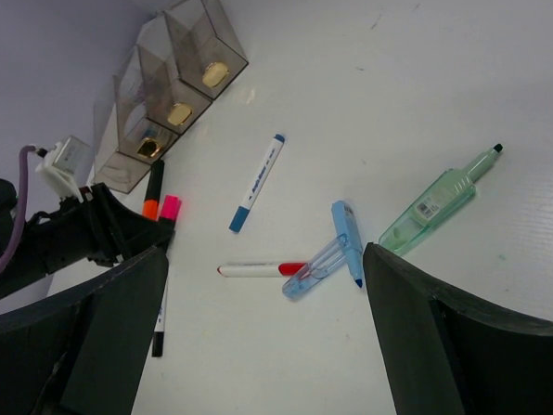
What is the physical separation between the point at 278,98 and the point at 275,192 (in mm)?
123

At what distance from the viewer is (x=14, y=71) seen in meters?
0.693

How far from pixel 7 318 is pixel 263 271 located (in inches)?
11.84

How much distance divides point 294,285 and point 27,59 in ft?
2.369

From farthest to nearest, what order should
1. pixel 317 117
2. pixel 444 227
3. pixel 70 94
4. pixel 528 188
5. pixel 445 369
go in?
pixel 70 94 → pixel 317 117 → pixel 444 227 → pixel 528 188 → pixel 445 369

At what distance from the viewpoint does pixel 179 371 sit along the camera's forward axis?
42.1 cm

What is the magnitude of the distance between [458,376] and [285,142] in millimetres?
361

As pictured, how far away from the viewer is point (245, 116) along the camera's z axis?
479mm

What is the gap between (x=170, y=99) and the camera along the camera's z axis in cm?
51.9

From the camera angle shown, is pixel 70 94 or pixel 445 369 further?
pixel 70 94

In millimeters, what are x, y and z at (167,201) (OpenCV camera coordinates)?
(-155, -8, 522)

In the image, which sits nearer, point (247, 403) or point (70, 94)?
point (247, 403)

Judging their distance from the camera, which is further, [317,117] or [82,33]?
[82,33]

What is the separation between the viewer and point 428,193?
0.908 ft

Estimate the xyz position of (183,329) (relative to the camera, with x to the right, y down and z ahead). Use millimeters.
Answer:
(-111, 145, 438)

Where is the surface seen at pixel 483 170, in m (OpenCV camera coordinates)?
(0.150, -0.027, 0.263)

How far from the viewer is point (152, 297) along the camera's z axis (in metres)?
0.130

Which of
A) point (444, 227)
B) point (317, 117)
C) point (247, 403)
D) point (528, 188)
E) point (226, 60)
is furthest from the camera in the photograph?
point (226, 60)

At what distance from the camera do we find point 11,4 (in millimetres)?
681

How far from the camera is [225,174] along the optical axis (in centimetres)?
47.1

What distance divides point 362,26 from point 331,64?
49mm

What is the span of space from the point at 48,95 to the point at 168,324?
570mm

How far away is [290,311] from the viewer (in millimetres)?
343
